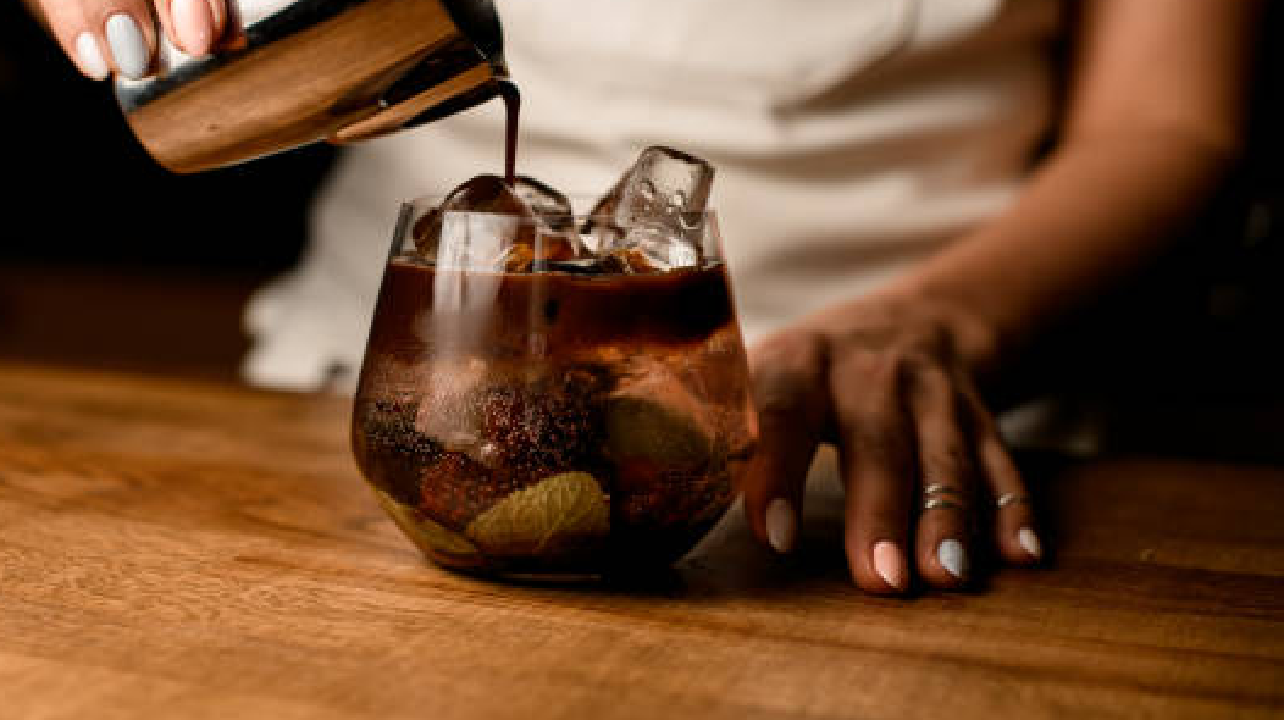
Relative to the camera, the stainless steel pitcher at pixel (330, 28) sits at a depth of 55.4 cm.
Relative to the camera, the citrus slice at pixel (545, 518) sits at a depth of 52.3 cm.
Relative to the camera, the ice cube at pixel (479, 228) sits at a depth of 52.7 cm.
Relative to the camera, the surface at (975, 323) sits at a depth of 70.2 cm.
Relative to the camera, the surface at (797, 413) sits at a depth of 59.7 cm.
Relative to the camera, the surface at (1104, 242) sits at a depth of 78.4 cm.
